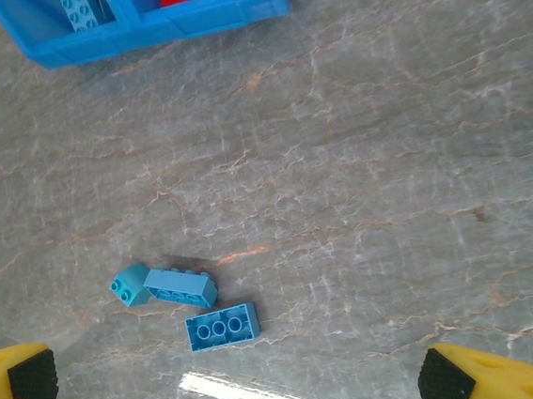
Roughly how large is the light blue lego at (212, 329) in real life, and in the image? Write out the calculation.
Actual size ≈ 6.8 cm
Edges: (188, 336), (257, 319)
Size in the image = √((257 − 188)² + (336 − 319)²) = 71 px
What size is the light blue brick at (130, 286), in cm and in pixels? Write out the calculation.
Actual size ≈ 3.8 cm
Edges: (129, 267), (131, 305)
Size in the image = √((131 − 129)² + (305 − 267)²) = 38 px
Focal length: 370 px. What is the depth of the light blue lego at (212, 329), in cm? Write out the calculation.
Distance from the camera = focal length × actual size / size in the image = 370 × 6.8 / 71 = 35.4 cm
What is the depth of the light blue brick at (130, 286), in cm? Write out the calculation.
Distance from the camera = focal length × actual size / size in the image = 370 × 3.8 / 38 = 37.0 cm
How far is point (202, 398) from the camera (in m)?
0.354
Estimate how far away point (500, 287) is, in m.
0.273
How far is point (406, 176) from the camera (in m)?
0.306
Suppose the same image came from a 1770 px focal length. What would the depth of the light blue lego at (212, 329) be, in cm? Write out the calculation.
Distance from the camera = focal length × actual size / size in the image = 1770 × 6.8 / 71 = 169.5 cm
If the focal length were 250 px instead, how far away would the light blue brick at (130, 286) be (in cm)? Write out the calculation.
Distance from the camera = focal length × actual size / size in the image = 250 × 3.8 / 38 = 25.0 cm
